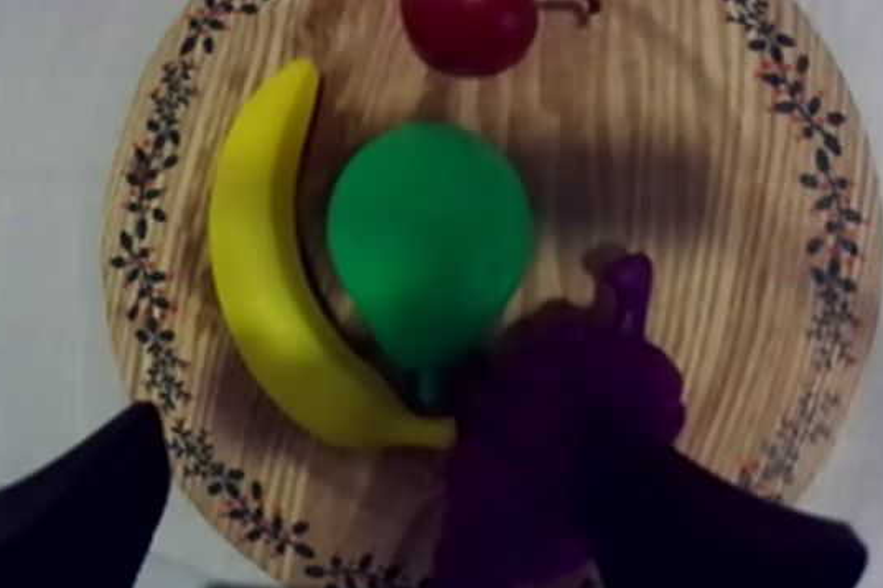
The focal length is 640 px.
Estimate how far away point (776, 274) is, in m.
0.199
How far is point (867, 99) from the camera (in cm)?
19.6
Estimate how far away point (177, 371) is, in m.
0.257
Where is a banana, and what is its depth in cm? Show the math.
Pixel: (320, 381)
Edges: (240, 113), (367, 445)
Span in pixels = sqrt((367 - 240)**2 + (445 - 113)**2) = 355 px
Actual span ~ 12.8 cm
Depth = focal length * actual span / span in pixels = 640 * 12.8 / 355 = 23.1 cm
